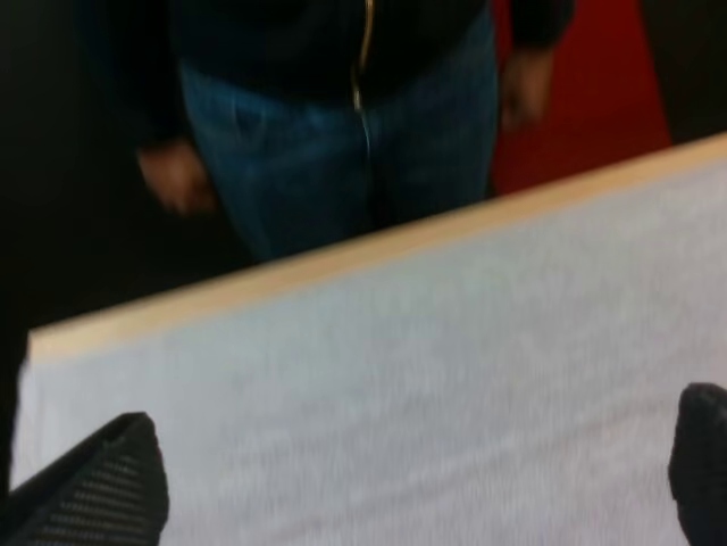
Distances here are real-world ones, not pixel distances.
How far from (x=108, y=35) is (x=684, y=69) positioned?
0.866 meters

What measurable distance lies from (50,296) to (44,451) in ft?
2.228

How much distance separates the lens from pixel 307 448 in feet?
1.895

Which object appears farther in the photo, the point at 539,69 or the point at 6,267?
the point at 6,267

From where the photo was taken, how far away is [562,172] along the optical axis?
1.166m

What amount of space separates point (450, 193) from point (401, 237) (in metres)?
0.106

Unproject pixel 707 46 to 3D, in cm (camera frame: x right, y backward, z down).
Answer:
(51.7, -109.4, -37.6)

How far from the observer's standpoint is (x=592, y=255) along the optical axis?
27.18 inches

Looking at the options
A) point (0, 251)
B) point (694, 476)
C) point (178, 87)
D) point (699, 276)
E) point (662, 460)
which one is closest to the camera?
point (694, 476)

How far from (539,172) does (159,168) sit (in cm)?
61.5

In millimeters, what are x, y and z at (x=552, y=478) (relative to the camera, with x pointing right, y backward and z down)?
(131, -521, 144)

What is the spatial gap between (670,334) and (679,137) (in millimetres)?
712

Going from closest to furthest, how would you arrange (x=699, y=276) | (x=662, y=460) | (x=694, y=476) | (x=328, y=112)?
(x=694, y=476) → (x=662, y=460) → (x=699, y=276) → (x=328, y=112)

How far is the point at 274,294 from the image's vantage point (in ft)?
2.396

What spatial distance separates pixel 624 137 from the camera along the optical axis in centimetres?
115.8

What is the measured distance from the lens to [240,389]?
63.8 cm

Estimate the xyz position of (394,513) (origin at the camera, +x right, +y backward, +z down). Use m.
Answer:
(0.012, -0.521, 0.171)

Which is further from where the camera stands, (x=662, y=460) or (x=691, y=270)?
(x=691, y=270)

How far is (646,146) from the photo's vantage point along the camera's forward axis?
1.184 metres

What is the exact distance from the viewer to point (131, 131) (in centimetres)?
81.5

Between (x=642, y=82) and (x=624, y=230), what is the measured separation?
50.2 cm

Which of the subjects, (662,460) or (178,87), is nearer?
(662,460)

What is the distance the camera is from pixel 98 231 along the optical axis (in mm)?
1187
